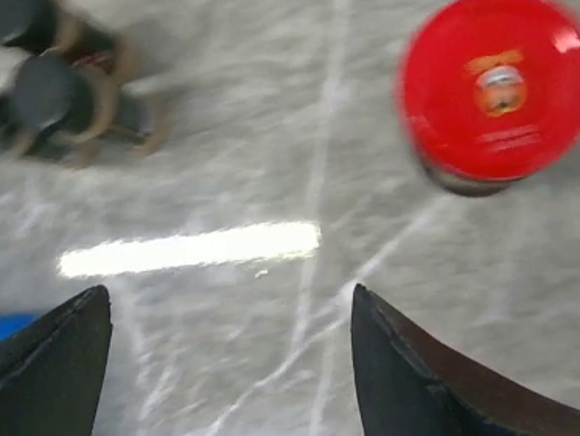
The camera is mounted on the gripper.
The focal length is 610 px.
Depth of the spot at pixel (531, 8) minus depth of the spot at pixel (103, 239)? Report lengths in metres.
approx. -0.184 m
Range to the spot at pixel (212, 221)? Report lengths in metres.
approx. 0.381 m
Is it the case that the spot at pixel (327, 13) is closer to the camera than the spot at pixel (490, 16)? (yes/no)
no
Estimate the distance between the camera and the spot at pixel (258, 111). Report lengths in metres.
approx. 0.375 m
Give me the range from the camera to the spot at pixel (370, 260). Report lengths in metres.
approx. 0.358 m
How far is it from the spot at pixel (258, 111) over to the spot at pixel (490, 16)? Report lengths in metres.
approx. 0.182 m
